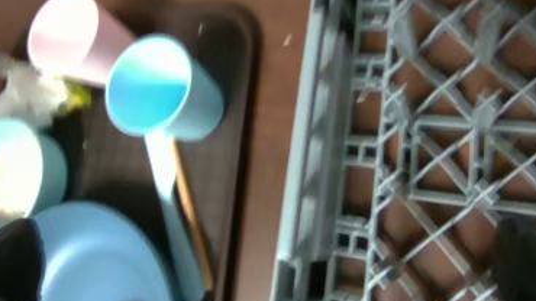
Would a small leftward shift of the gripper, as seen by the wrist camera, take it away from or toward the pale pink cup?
Toward.

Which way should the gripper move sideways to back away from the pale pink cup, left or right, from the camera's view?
Right.

